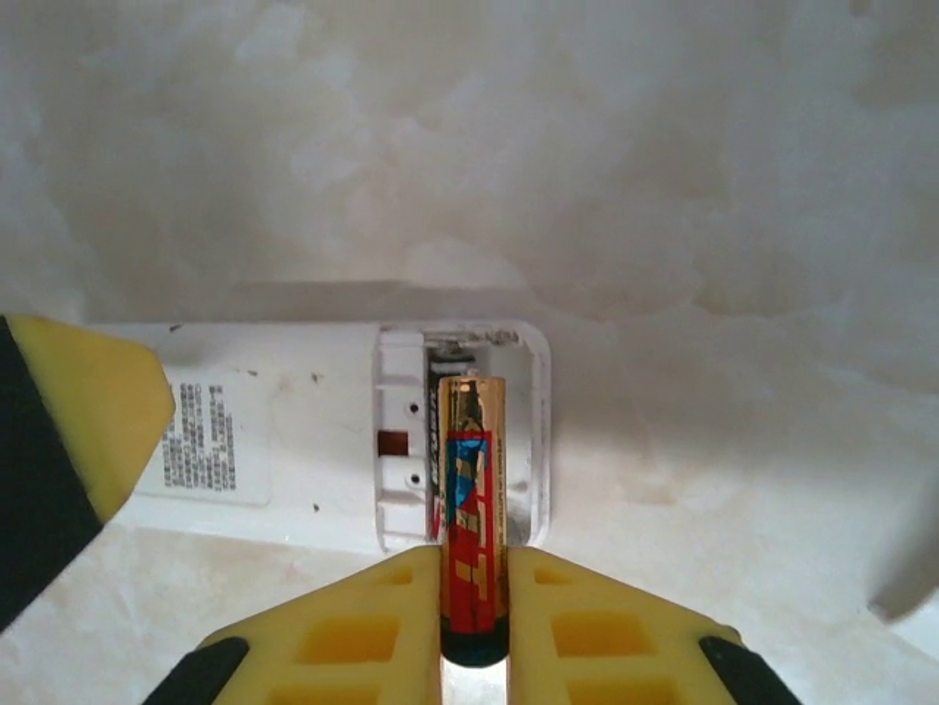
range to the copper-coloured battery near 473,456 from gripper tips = 25 millimeters
